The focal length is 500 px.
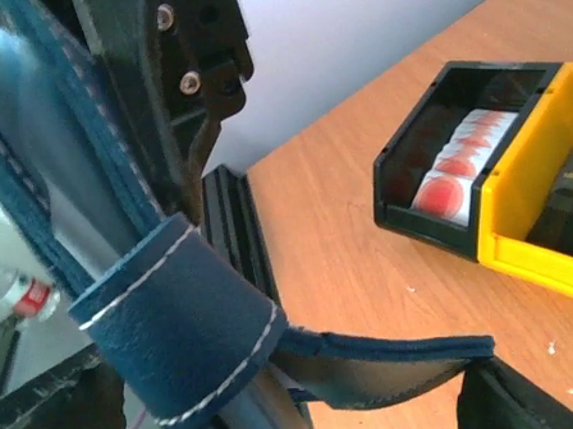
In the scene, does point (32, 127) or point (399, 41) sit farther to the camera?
point (399, 41)

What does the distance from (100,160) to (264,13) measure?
691mm

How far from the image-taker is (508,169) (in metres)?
0.39

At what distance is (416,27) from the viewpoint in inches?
29.54

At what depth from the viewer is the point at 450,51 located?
646 millimetres

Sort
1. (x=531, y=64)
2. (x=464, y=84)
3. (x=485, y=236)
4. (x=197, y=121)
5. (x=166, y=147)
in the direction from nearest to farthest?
(x=166, y=147) → (x=197, y=121) → (x=485, y=236) → (x=531, y=64) → (x=464, y=84)

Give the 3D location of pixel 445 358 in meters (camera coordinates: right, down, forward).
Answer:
(0.027, 0.024, 0.086)

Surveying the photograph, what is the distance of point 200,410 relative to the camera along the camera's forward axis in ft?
0.22

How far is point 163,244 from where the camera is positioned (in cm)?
6.7

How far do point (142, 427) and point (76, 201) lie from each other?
0.57 meters

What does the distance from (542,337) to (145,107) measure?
37.5 cm

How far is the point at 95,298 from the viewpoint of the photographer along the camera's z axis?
0.208 ft

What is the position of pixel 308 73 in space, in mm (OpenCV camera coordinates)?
(35, -218, 766)

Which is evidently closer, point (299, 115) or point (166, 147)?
point (166, 147)

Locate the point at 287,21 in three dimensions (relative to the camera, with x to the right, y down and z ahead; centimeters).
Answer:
(0.1, -27.9, 71.1)

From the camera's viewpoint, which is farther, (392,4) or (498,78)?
(392,4)

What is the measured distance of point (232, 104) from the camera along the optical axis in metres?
0.17

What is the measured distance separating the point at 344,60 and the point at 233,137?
0.699ft

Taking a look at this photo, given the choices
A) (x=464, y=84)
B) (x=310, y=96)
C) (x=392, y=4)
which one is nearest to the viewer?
(x=464, y=84)

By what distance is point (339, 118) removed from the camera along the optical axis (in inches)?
27.79

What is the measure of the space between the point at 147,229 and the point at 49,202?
13 millimetres

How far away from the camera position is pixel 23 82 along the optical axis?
62 millimetres

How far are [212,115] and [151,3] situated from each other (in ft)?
0.17
